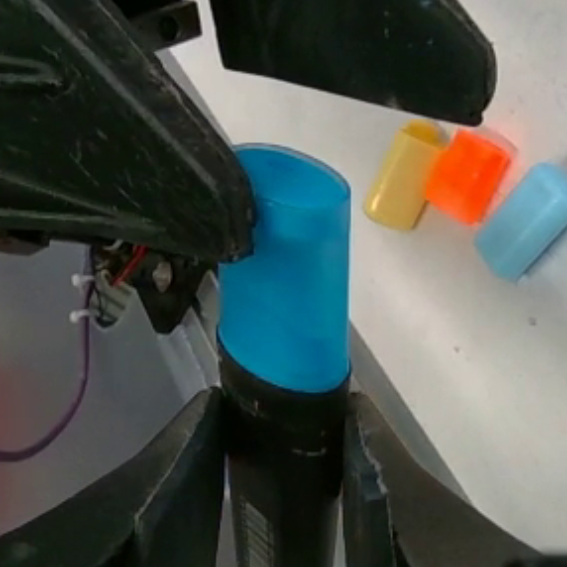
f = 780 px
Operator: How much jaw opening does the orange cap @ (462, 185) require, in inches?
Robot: 1.0 inches
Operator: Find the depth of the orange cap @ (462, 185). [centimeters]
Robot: 30.1 centimeters
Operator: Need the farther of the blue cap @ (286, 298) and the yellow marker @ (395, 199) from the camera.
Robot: the yellow marker
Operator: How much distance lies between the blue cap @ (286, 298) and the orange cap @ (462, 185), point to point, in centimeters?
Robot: 20.0 centimeters
